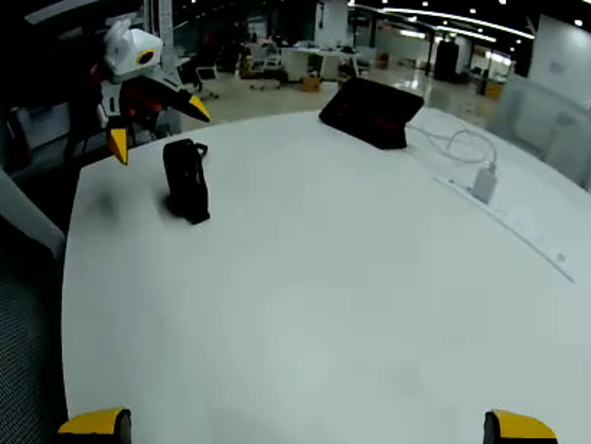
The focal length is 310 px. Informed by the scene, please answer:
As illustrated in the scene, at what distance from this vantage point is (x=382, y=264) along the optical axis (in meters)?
0.308

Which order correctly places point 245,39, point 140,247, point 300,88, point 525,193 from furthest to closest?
point 245,39 → point 300,88 → point 525,193 → point 140,247

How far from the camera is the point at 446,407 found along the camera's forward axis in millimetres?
180

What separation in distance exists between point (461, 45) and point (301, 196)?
20.333ft

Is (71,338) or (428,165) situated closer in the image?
(71,338)

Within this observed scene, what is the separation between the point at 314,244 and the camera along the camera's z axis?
0.331 metres

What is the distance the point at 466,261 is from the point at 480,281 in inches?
1.32

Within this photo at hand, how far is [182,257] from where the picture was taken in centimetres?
31.1

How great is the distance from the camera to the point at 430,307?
262 millimetres

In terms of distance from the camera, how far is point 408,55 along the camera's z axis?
4.929 metres

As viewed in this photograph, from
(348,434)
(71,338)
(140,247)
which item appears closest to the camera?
(348,434)

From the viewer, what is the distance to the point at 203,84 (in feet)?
13.130

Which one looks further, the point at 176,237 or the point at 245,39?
the point at 245,39

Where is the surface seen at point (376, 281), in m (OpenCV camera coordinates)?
(0.080, 0.058, 0.288)

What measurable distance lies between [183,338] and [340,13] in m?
6.011

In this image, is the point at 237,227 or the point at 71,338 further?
the point at 237,227

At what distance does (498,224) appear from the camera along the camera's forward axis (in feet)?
1.270

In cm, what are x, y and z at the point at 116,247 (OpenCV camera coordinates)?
(-21.9, 2.4, 32.7)

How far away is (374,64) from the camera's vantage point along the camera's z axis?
4814mm

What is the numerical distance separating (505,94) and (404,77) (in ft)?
14.305

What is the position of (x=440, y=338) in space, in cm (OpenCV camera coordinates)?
(12.8, 9.9, 23.3)

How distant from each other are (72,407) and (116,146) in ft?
0.979

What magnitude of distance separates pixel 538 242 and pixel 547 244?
21 millimetres
